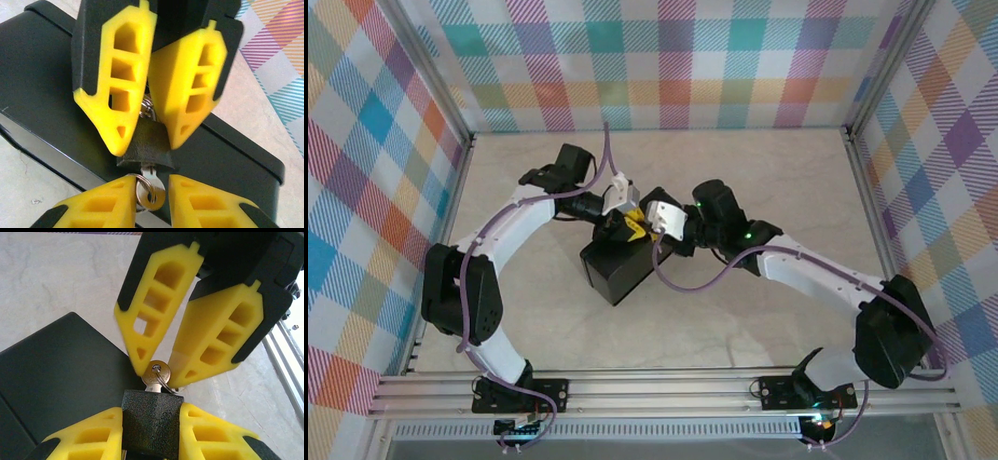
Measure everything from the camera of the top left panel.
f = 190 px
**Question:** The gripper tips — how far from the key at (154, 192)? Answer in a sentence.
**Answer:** The gap from the gripper tips to the key at (154, 192) is around 5 millimeters.

